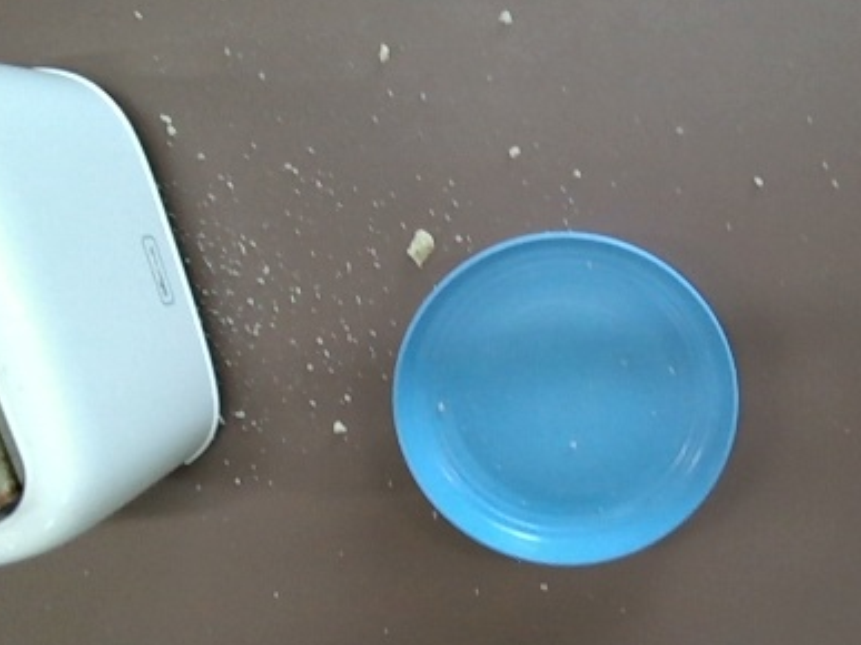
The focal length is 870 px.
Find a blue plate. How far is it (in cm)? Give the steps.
Pixel: (568, 379)
Edges: (394, 399), (737, 399)
Size in pixels = 737 − 394 = 343 px
Real size ≈ 19.7 cm
Distance from the camera = focal length × real size / size in pixels = 870 × 19.7 / 343 = 50.0 cm
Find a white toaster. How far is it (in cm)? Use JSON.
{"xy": [14, 167], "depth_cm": 36.3}
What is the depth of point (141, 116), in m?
0.48
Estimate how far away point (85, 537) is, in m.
0.56
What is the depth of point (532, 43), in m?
0.46
